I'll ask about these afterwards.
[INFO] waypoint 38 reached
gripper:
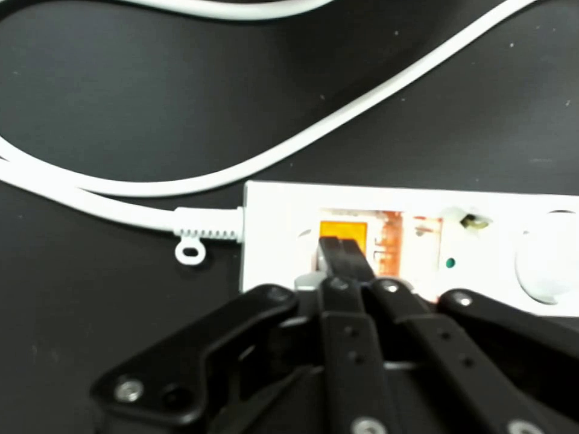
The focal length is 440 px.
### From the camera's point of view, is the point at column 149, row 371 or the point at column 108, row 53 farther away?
point at column 108, row 53

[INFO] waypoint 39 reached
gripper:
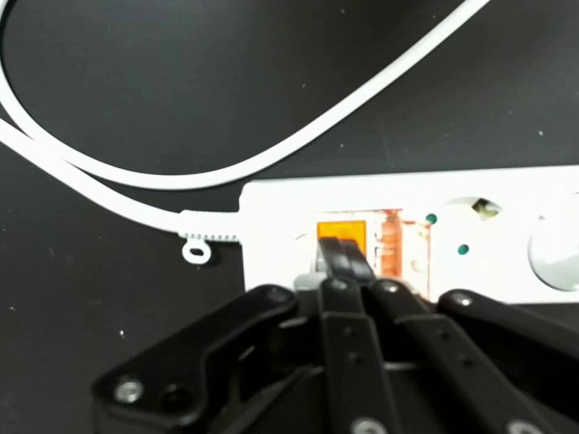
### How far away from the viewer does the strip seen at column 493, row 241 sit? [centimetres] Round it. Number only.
19

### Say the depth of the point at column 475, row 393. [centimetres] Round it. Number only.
8

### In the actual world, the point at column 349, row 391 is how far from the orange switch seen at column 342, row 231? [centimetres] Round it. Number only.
10

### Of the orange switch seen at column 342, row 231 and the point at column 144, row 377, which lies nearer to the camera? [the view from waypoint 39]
point at column 144, row 377

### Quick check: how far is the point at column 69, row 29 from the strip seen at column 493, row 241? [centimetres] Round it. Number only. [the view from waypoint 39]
20

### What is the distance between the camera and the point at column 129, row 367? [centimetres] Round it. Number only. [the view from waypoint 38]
9

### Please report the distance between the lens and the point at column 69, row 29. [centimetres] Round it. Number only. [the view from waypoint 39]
19

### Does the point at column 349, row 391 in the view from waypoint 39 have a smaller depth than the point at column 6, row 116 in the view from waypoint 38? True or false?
true

